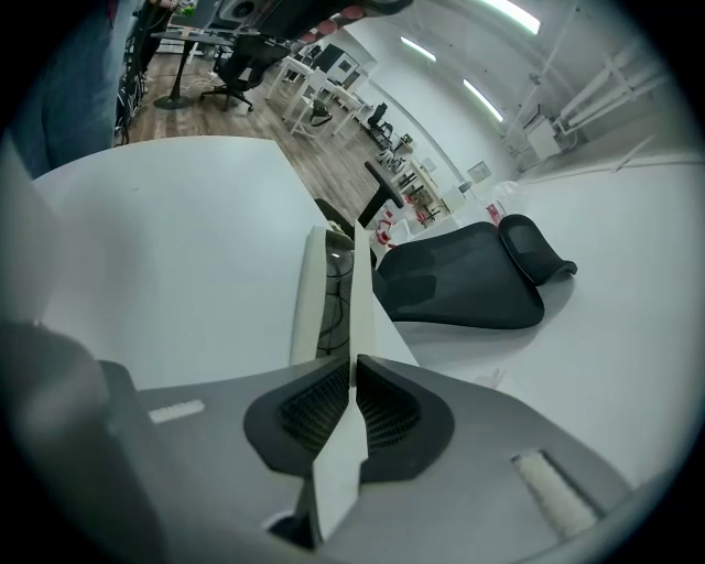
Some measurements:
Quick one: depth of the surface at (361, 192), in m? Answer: 2.05 m
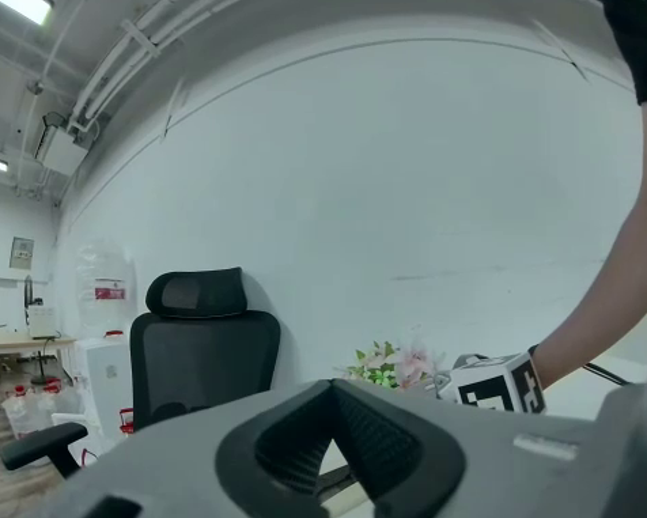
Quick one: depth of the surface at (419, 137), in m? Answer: 0.58 m
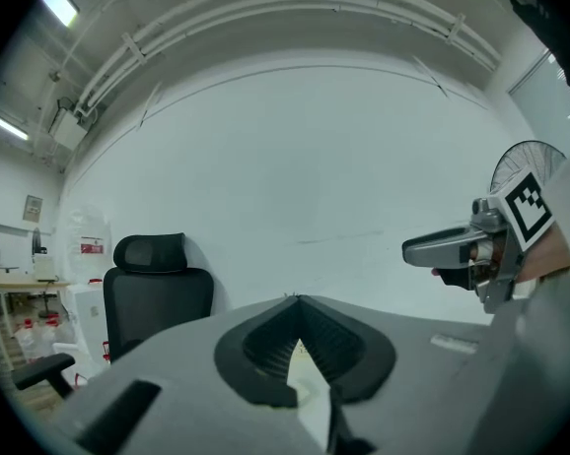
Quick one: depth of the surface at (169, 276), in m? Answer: 0.48 m
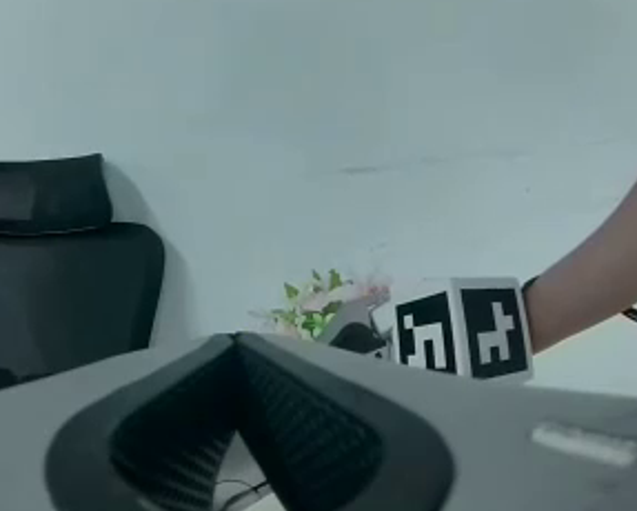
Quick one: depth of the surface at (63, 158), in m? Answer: 0.57 m
